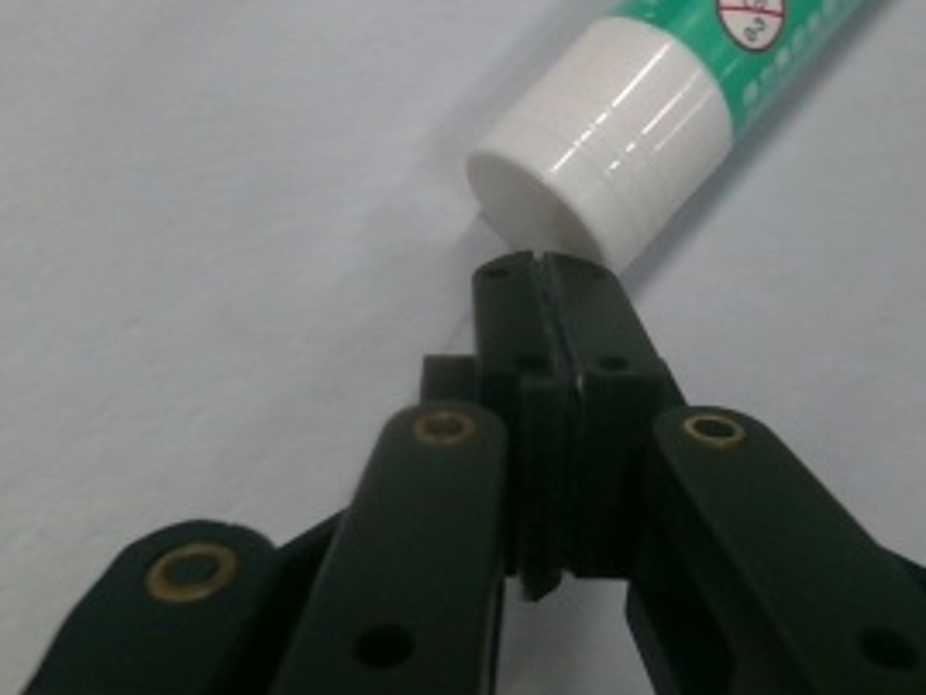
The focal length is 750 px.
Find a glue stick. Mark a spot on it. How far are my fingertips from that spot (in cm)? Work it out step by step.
Where the fingertips would meet: at (518, 356), depth ≈ 10.8 cm
Glue stick: at (614, 139), depth ≈ 9.7 cm
Ahead = object depth − fingertip depth = 9.7 − 10.8 = -1.1 cm
Right of the fingertips ≈ 1.2 cm
Down from the fingertips ≈ -2.8 cm
Total distance = √(ahead² + right² + down²) = √((-1.1)² + 1.2² + (-2.8)²) = 3.2 cm
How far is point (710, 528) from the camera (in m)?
0.06
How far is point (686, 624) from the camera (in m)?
0.07
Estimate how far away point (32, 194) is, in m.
0.11
